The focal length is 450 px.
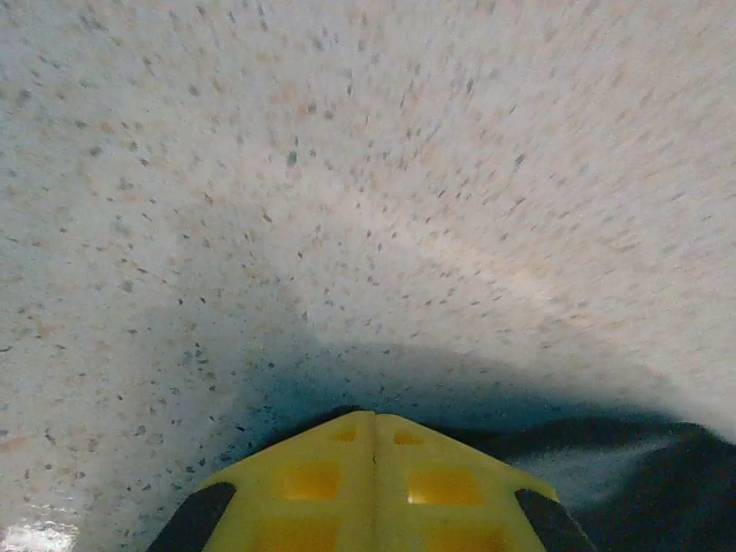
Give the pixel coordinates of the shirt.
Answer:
(644,454)

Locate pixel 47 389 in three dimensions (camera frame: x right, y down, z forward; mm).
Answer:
(-102, 36, 141)

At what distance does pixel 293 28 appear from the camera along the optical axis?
15.4 centimetres

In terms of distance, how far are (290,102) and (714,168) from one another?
8.37 inches

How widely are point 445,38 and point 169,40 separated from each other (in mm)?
100

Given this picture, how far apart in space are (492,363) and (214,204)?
0.424ft

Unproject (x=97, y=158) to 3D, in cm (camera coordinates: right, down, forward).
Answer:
(-8.5, -3.7, 14.0)

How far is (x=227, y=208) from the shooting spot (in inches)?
6.03

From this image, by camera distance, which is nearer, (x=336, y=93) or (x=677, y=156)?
(x=336, y=93)

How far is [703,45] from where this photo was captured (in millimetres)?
213

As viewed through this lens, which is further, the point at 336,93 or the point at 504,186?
the point at 504,186

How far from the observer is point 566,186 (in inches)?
7.71

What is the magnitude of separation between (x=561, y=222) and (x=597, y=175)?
0.029 meters

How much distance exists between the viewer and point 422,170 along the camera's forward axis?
0.571 ft

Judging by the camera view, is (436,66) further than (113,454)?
Yes

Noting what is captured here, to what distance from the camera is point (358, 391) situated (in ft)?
0.572

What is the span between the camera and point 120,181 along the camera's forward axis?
0.142 metres

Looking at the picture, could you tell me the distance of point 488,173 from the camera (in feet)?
0.600
